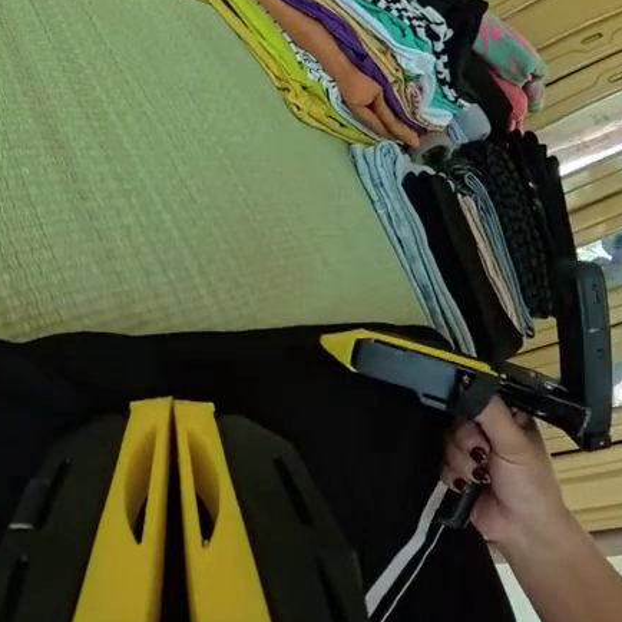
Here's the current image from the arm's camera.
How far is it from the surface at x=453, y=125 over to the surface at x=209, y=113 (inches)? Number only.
30.2
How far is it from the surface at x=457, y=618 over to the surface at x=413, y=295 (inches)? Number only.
17.3
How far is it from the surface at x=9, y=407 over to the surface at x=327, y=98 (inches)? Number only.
24.6
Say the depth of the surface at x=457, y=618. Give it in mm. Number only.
355
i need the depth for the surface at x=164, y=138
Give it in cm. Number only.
34.8
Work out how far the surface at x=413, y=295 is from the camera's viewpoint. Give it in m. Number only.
0.636
